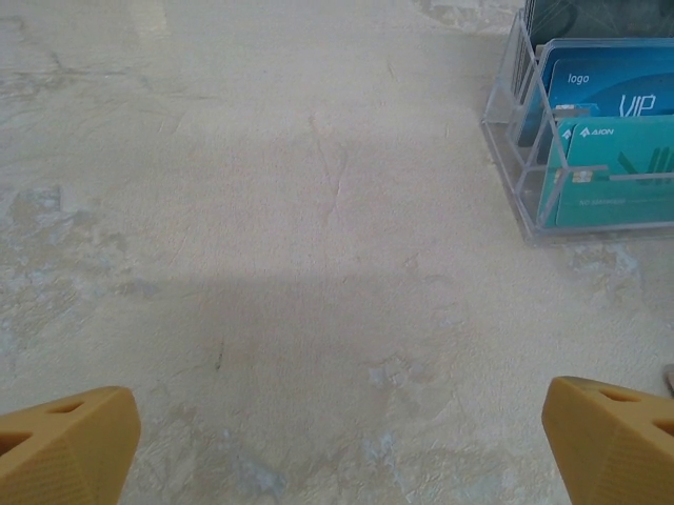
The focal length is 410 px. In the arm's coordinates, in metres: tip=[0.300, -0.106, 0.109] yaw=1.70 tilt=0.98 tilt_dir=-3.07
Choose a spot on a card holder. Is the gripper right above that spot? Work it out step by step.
Card holder: at (516, 155)
Spot straight below the gripper: (314, 439)
Offset right in the image ~ 0.122 m
Offset up in the image ~ 0.167 m
Image right, in the arm's axes = (cos(yaw), sin(yaw)) = (cos(1.70), sin(1.70)) = (-0.129, 0.992)
Image up, in the arm's axes = (-sin(yaw), cos(yaw)) = (-0.992, -0.129)
Move = offset right * image right + offset up * image up = 0.122 * (-0.129, 0.992) + 0.167 * (-0.992, -0.129) = (-0.181, 0.099) m
Target = tip + move = (0.300, -0.106) + (-0.181, 0.099) = (0.119, -0.007) m
Distance to move = sqrt((-0.181)**2 + 0.099**2) = 0.206 m
Lined up (within 0.02 m)? 0.206 >= 0.02, so no
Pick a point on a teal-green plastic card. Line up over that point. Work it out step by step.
Teal-green plastic card: at (635, 146)
Spot straight below the gripper: (314, 439)
Offset right in the image ~ 0.162 m
Offset up in the image ~ 0.138 m
Image right, in the arm's axes = (cos(yaw), sin(yaw)) = (cos(1.70), sin(1.70)) = (-0.129, 0.992)
Image up, in the arm's axes = (-sin(yaw), cos(yaw)) = (-0.992, -0.129)
Move = offset right * image right + offset up * image up = 0.162 * (-0.129, 0.992) + 0.138 * (-0.992, -0.129) = (-0.158, 0.143) m
Target = tip + move = (0.300, -0.106) + (-0.158, 0.143) = (0.142, 0.037) m
Distance to move = sqrt((-0.158)**2 + 0.143**2) = 0.213 m
Lined up to begin with (within 0.02 m)? 0.213 >= 0.02, so no
